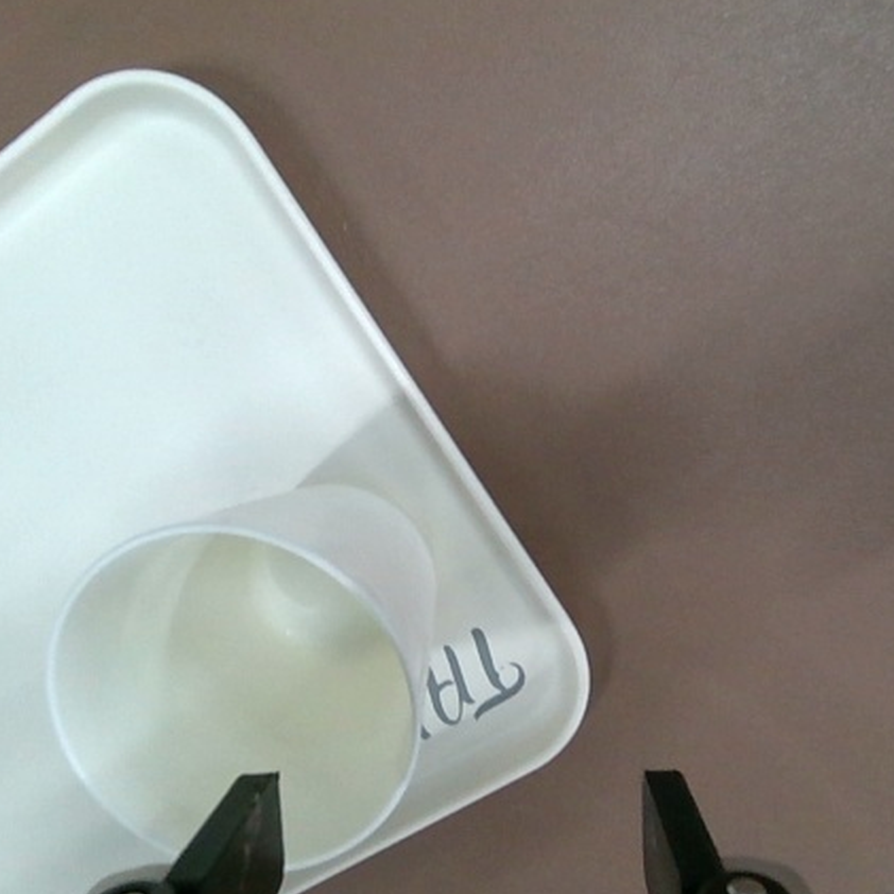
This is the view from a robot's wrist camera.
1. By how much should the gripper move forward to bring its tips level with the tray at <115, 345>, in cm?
Around 8.0 cm to go.
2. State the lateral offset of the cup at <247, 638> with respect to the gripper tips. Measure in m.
Probably 0.062 m left.
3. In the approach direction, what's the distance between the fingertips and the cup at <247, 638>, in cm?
6.5 cm.
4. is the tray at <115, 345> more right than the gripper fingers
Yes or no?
No.
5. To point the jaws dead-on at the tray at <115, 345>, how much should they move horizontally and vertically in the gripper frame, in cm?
It's 10.1 cm left and 9.6 cm up in the gripper's frame.
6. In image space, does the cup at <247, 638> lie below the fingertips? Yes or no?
No.
